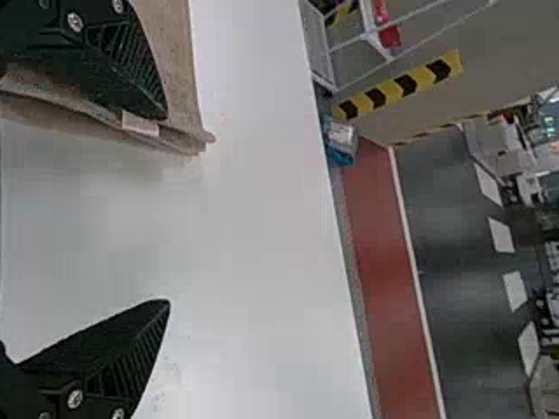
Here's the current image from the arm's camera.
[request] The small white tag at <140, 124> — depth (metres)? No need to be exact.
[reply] 0.27 m
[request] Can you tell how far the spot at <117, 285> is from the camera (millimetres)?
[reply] 263 mm
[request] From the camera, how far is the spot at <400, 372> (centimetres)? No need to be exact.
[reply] 224 cm
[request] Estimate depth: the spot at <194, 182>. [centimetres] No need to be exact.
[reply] 34 cm
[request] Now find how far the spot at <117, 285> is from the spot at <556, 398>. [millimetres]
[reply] 7139 mm
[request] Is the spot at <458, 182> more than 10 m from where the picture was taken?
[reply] No
